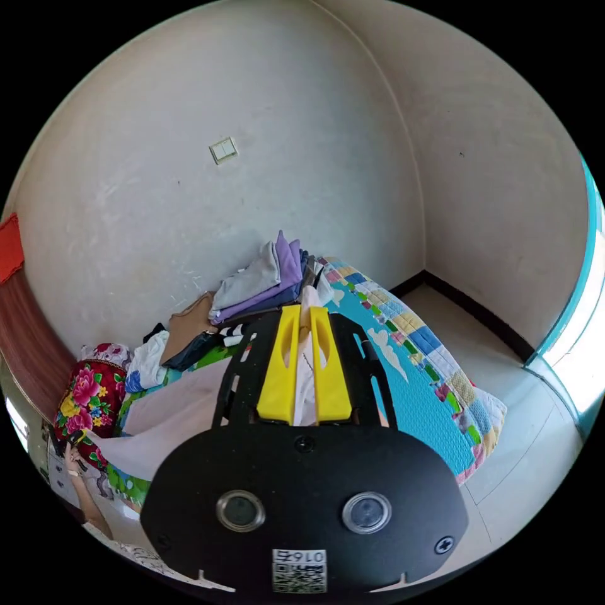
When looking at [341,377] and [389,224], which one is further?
[389,224]

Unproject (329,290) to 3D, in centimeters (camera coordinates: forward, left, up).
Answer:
(56.0, -8.0, 5.3)

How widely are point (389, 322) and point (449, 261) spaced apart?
1.005 meters

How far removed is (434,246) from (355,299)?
978 millimetres

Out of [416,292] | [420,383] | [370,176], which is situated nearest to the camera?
[420,383]

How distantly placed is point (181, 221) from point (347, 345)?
0.893 meters

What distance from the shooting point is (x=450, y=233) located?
82.6 cm

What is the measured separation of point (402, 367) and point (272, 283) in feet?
1.289

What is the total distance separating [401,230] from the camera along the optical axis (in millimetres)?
968

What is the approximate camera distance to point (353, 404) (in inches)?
2.39

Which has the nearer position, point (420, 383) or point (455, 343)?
point (420, 383)

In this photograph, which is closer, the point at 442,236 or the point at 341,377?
the point at 341,377

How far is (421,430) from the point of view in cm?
22.1

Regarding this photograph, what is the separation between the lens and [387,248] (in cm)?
101.7

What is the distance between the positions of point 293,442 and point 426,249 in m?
1.465

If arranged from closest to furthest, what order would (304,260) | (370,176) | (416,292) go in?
(304,260)
(370,176)
(416,292)

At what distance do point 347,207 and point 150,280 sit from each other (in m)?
1.093

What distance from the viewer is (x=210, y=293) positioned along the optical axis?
2.494 feet

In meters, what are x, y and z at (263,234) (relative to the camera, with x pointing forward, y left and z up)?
(0.779, 0.197, 0.344)

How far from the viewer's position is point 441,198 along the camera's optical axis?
2.447 ft

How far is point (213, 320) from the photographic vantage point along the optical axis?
1.889 ft

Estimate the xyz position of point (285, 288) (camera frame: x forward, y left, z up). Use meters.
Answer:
(0.508, 0.057, 0.054)

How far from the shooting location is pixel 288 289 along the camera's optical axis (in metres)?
0.505
